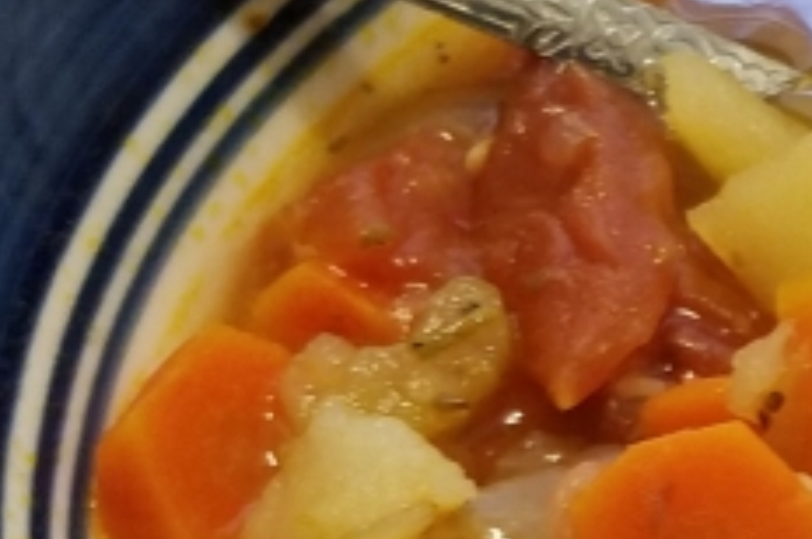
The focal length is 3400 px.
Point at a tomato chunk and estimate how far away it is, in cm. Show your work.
Location: (579, 225)
Edges: (568, 68), (586, 393)
Apparent size = √((586 − 568)² + (393 − 68)²) = 325 px
Physical size ≈ 2.2 cm
Distance = focal length × physical size ÷ apparent size = 3400 × 2.2 ÷ 325 = 23.0 cm
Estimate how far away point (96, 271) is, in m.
0.214
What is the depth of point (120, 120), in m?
0.216
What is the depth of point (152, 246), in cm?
22.0
